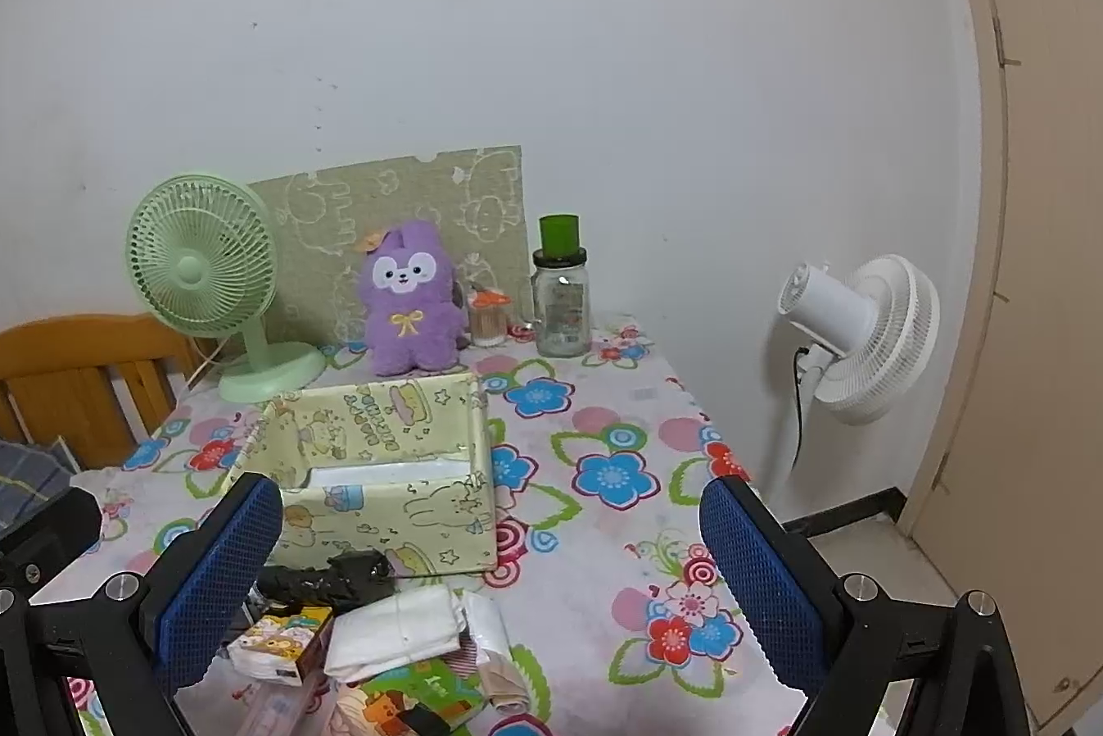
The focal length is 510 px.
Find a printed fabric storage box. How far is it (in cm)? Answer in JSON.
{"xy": [381, 466], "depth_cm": 48.1}
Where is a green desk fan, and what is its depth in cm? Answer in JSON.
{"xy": [200, 244], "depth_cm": 53.0}
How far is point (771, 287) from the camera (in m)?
0.824
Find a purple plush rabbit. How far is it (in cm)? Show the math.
Pixel: (404, 285)
Edges: (363, 304), (452, 292)
Apparent span = sqrt((452 - 363)**2 + (304 - 292)**2) = 90 px
Actual span ~ 12.8 cm
Distance = focal length * actual span / apparent span = 510 * 12.8 / 90 = 72.5 cm
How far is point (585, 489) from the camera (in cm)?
44.1
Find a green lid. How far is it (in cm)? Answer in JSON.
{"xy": [559, 229], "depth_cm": 64.0}
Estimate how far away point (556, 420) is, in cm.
55.4
